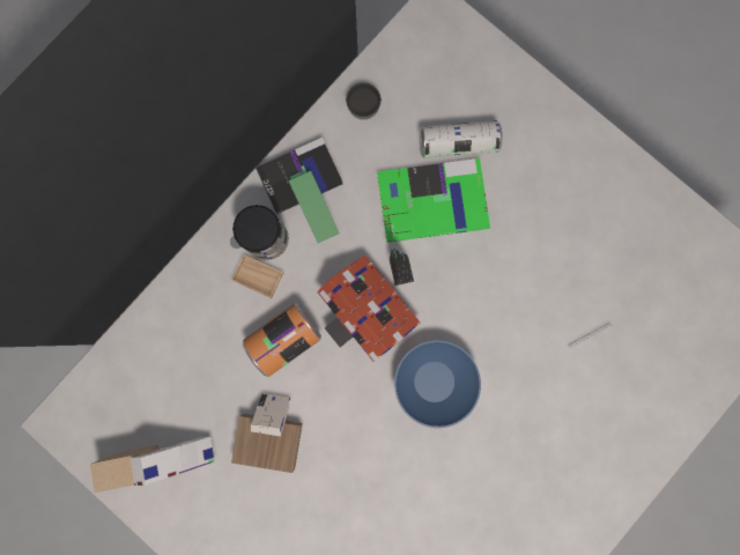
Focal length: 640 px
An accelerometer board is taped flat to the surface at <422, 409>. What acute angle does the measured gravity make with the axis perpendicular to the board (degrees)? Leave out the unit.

55

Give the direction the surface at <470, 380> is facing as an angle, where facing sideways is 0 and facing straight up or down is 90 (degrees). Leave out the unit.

32

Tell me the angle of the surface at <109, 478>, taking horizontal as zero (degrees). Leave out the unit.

0

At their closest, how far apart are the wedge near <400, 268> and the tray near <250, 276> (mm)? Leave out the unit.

180

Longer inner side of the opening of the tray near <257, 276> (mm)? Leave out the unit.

68

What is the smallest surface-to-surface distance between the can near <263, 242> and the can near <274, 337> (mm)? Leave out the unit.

86

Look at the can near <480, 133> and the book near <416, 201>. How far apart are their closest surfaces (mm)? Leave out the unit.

8

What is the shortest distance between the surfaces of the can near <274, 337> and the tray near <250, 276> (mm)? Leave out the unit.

38

